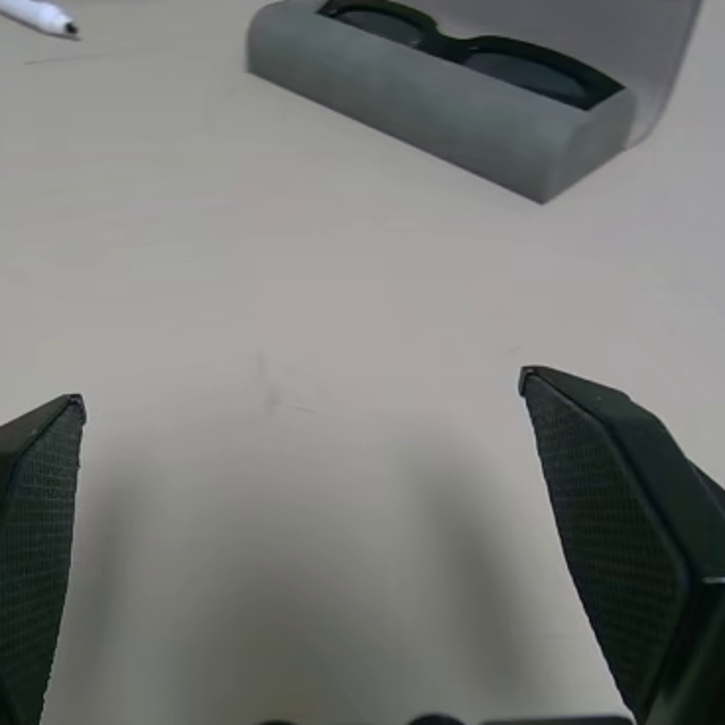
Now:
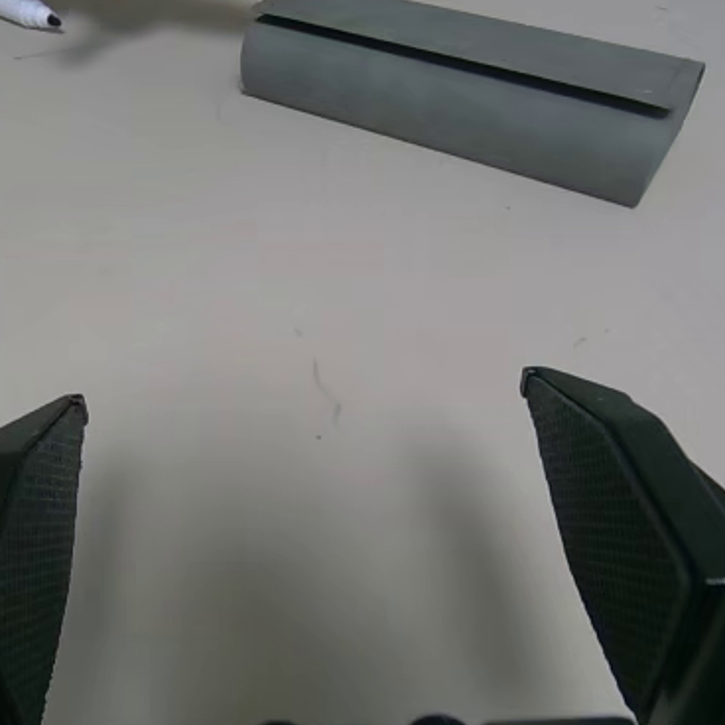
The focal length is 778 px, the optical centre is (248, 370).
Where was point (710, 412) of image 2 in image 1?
hidden
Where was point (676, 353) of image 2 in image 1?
[618, 360]
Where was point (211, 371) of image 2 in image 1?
[175, 349]
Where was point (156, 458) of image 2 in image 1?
[113, 422]
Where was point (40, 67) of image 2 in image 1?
[53, 70]
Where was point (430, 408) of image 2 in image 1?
[374, 395]
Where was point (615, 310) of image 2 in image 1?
[565, 318]
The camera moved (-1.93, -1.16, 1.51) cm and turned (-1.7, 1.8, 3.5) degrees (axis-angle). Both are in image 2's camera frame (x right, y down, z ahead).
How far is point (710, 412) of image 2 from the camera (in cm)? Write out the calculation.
Match in image 1: hidden, so can't triangulate
Depth by eye: about 20.8 cm
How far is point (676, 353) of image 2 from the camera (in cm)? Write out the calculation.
Match in image 1: (618, 360)
Lens distortion: small
Corrected for the turn = (618, 360) rotated by (1.7, -1.8, -3.5) degrees = (587, 316)
Disparity in x = 587 - 676 = -89 px
Pixels from centre = 587 - 248 = 339 px
Depth = (focal length * move right - pixels from centre * move ahead) / disparity = (778 * (-1.93) - 339 * 1.51) / (-89) = (-1501.54 - 511.89) / (-89) = -2013.43 / (-89) = 22.6 cm
